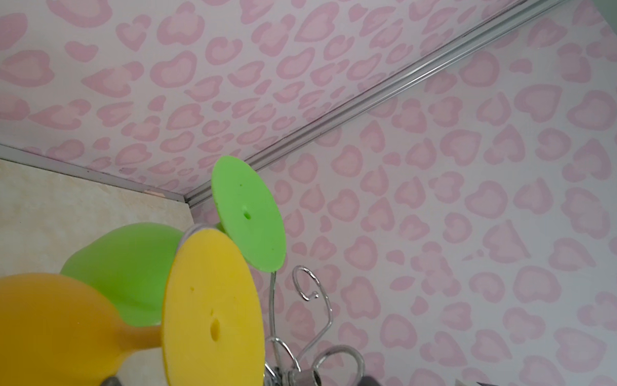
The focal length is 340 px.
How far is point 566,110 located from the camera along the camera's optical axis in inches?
31.07

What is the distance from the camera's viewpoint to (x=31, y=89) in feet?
1.24

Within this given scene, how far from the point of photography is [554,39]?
2.645 feet

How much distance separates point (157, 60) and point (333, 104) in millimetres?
458

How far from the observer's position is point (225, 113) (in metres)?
0.64

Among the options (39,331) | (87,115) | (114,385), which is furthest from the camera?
(87,115)

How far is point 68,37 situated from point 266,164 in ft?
1.84

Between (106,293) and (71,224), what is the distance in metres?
0.34

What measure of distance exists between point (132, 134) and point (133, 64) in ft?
0.52

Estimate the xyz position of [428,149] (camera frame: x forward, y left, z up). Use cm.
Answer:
(82.8, -24.9, 8.9)

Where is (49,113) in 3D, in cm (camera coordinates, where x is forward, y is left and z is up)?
(42.7, 36.7, 10.6)

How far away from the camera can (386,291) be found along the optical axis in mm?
807

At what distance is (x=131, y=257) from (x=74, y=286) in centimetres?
6.5

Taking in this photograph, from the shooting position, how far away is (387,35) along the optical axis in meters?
0.69

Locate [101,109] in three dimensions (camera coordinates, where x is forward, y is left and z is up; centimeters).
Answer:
(47.3, 31.4, 11.9)

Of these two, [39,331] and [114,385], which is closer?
[114,385]

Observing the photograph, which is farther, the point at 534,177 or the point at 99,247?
the point at 534,177

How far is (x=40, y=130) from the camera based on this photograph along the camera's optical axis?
0.44m

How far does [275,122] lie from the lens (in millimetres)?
772

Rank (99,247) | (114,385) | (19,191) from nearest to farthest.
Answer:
(114,385), (99,247), (19,191)

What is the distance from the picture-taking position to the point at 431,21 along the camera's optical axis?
71.5 cm

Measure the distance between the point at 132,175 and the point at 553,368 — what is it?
0.88 m

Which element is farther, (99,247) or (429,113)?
(429,113)
